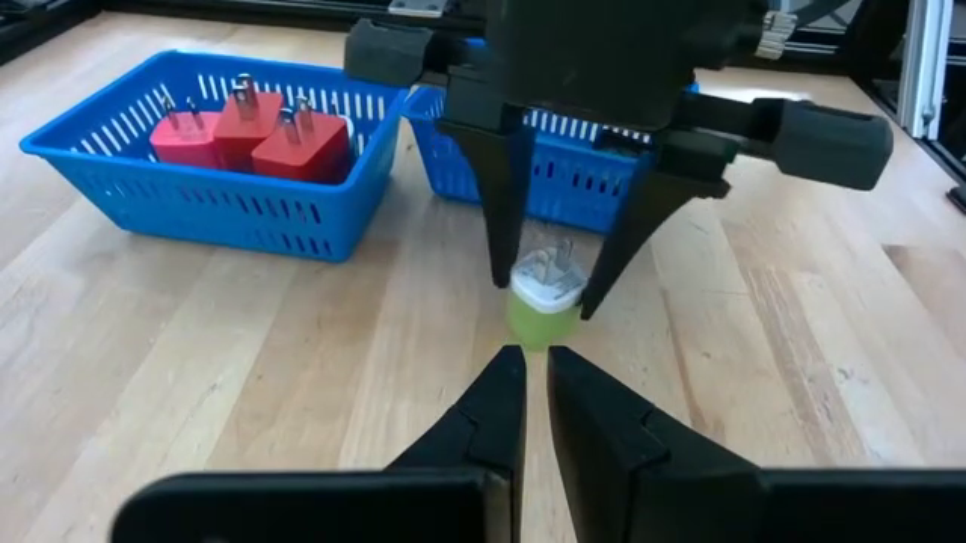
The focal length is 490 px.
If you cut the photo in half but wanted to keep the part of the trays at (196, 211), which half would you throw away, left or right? right
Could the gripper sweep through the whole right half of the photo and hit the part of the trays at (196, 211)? no
